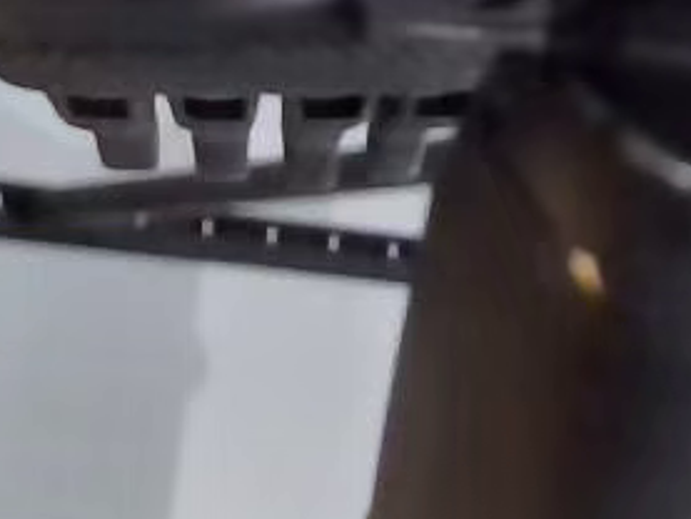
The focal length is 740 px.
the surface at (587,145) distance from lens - 50 mm
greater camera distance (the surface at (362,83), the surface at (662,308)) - the surface at (362,83)
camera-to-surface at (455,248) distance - 62 mm
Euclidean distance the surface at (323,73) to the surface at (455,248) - 23 mm
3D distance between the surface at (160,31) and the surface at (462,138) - 28 mm
